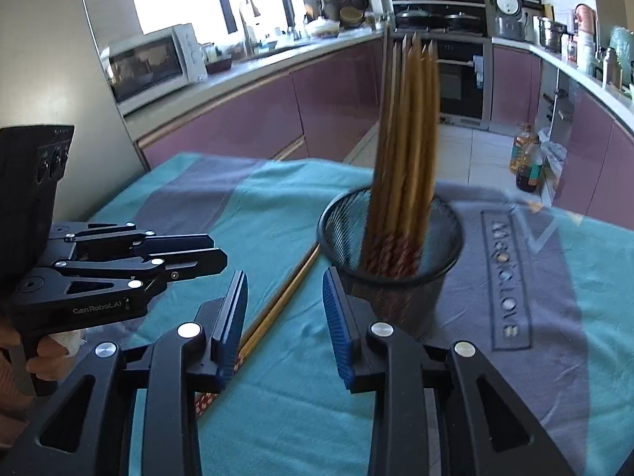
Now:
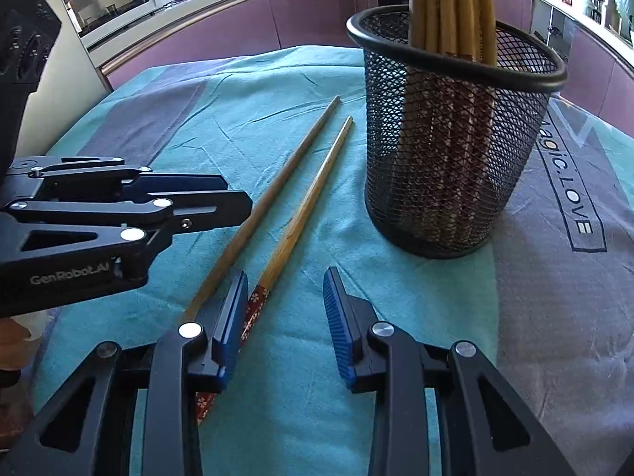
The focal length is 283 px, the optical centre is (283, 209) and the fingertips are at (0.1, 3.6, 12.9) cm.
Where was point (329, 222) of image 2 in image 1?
[309, 326]
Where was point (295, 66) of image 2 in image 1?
[303, 186]
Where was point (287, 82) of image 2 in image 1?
[295, 201]
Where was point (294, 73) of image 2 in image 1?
[301, 193]
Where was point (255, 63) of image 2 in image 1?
[272, 175]
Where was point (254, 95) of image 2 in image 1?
[268, 210]
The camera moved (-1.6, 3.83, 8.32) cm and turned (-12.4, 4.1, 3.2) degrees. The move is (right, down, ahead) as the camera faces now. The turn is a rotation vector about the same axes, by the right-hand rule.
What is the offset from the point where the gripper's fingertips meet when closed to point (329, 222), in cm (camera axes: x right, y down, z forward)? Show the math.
Match in image 1: (309, 326)
Lens distortion: small
Corrected for the turn = (309, 326) rotated by (12.4, -4.1, -3.2) degrees = (292, 258)
Parallax in x = 292 − 329 = -37 px
Pixels from centre = 292 − 283 = 9 px
Depth = (focal length × move right − pixels from centre × move ahead) / parallax = (283 × (-1.6) − 9 × 8.32) / (-37) = (-452.8 − 74.88) / (-37) = -527.68 / (-37) = 14.3 cm
Right of the camera = (x − centre x) × depth / focal length = (329 − 283) × 14.3 / 283 = 2.3 cm
Down from the camera = (y − centre y) × depth / focal length = (222 − 209) × 14.3 / 283 = 0.7 cm
Offset = (right, down, depth) − fingertips = (2.3, 0.7, 14.3) − (0.1, 3.6, 12.9) = (2.2, -2.9, 1.4) cm
Would closing now pinch that exact spot? no
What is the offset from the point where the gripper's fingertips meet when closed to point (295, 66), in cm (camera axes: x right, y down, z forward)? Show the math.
Match in image 1: (303, 186)
Lens distortion: too large to triangulate
Depth by eye ≈ 25.9 cm
Right of the camera ≈ 1.2 cm
Down from the camera ≈ -14.4 cm
Offset = (right, down, depth) − fingertips = (1.2, -14.4, 25.9) − (0.1, 3.6, 12.9) = (1.1, -18.0, 13.0) cm
Would closing now pinch that exact spot? no
